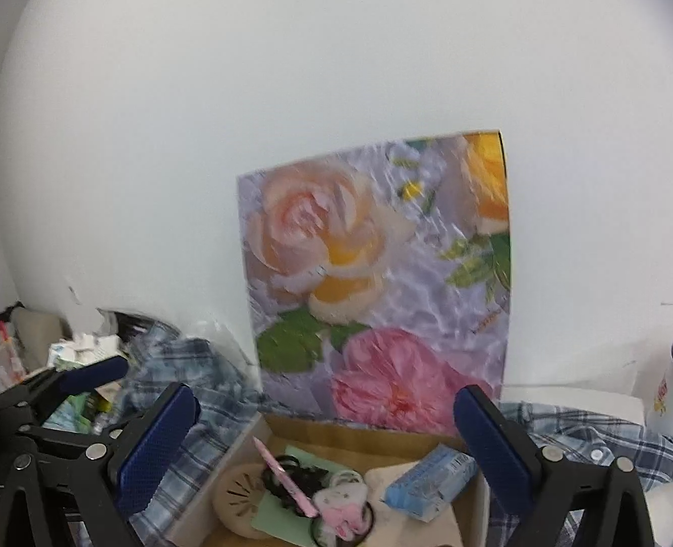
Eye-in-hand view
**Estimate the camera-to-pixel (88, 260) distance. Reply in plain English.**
I'd say 24.2 in.

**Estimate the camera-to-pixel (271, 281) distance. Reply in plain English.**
I'd say 13.9 in.

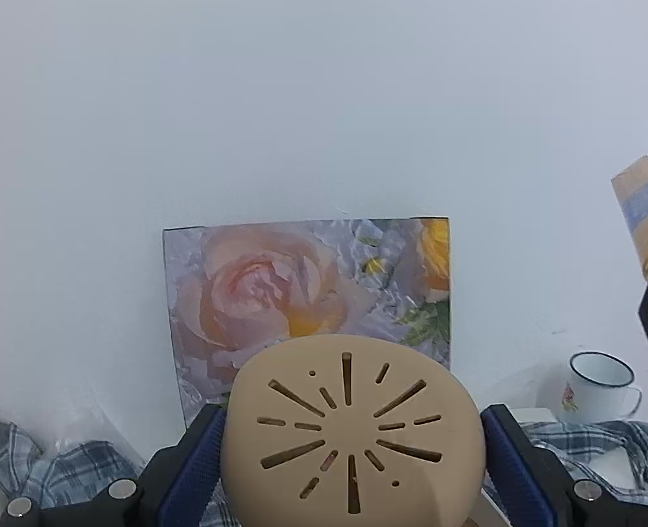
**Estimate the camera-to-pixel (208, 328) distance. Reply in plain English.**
I'd say 14.7 in.

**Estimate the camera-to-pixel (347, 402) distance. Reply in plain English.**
I'd say 4.1 in.

